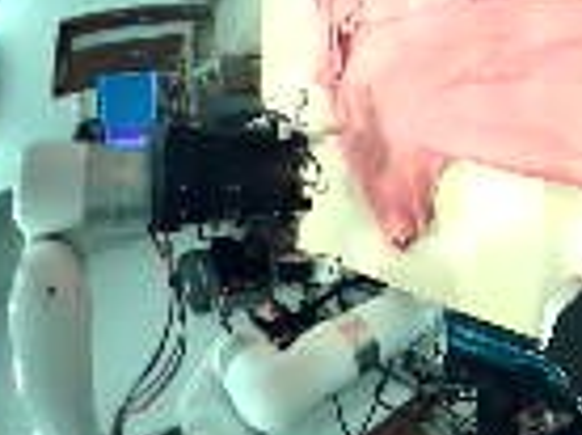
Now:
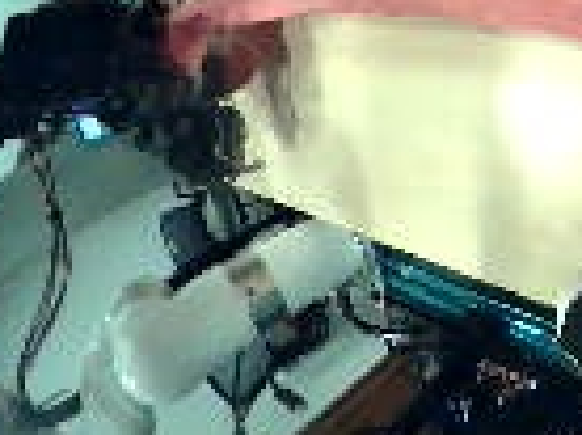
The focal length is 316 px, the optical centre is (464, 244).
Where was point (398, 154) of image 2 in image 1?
[495, 260]
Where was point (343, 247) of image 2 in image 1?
[420, 312]
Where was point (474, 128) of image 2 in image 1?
[552, 255]
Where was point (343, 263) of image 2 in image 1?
[419, 325]
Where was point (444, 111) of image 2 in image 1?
[534, 242]
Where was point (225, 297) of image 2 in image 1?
[336, 347]
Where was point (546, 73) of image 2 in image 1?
out of view
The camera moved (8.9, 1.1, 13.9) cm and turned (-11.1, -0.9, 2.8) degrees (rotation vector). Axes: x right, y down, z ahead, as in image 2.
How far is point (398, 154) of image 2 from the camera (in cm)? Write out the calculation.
Same point in image 1: (495, 260)
Lens distortion: small
Corrected for the turn = (495, 260) rotated by (11.1, 0.9, -2.8) degrees = (500, 197)
Disparity in x = 500 − 398 = 102 px
Pixels from centre = 500 − 464 = 36 px
Depth = (focal length × move right − pixels from centre × move ahead) ÷ disparity = (316 × 8.9 − 36 × 13.9) ÷ 102 = (2812.4 − 500.4) ÷ 102 = 2312 ÷ 102 = 22.7 cm
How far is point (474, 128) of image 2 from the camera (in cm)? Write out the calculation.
Same point in image 1: (552, 255)
Lens distortion: small
Corrected for the turn = (552, 255) rotated by (11.1, 0.9, -2.8) degrees = (558, 189)
Disparity in x = 558 − 474 = 84 px
Pixels from centre = 558 − 464 = 94 px
Depth = (focal length × move right − pixels from centre × move ahead) ÷ disparity = (316 × 8.9 − 94 × 13.9) ÷ 84 = (2812.4 − 1306.6) ÷ 84 = 1505.8 ÷ 84 = 17.9 cm
